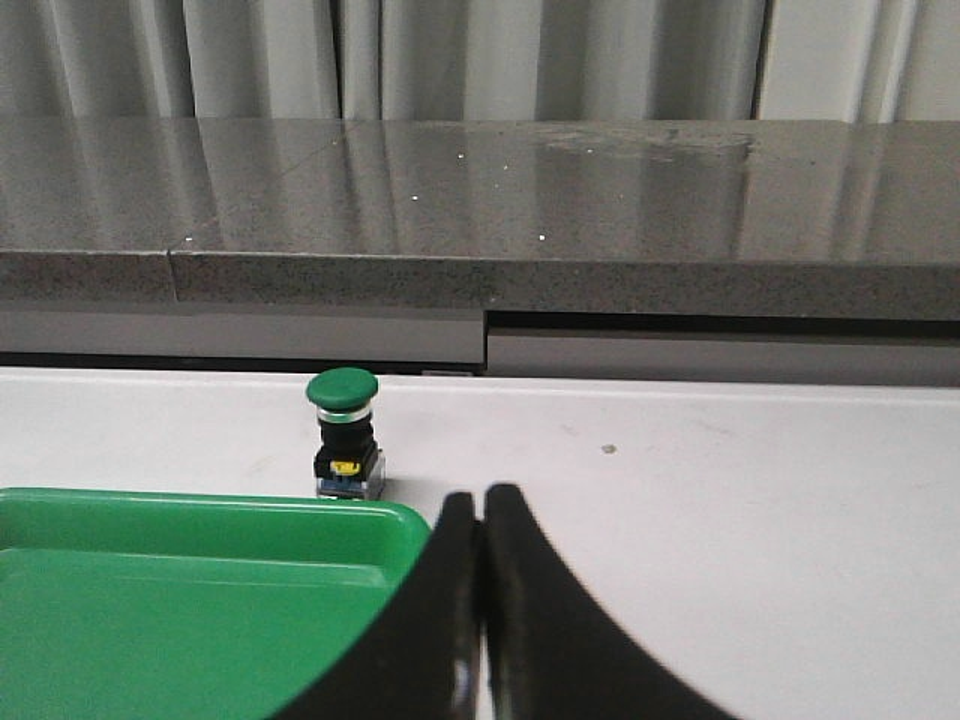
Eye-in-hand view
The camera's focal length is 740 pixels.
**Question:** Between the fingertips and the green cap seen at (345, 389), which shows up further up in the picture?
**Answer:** In the picture, the green cap seen at (345, 389) appears further up.

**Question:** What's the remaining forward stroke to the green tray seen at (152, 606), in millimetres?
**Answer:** 189 mm or so.

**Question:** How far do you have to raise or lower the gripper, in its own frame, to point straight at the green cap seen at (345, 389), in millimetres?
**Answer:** It's 88 mm down in the gripper's frame.

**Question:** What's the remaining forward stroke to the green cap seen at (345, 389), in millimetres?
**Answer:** 257 mm or so.

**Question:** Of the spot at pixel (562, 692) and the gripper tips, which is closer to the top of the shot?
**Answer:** The gripper tips are closer to the top edge than the spot at pixel (562, 692).

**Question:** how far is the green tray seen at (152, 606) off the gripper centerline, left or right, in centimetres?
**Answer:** My estimate is 16 cm left.

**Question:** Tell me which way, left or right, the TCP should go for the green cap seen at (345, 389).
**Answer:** The answer is left.

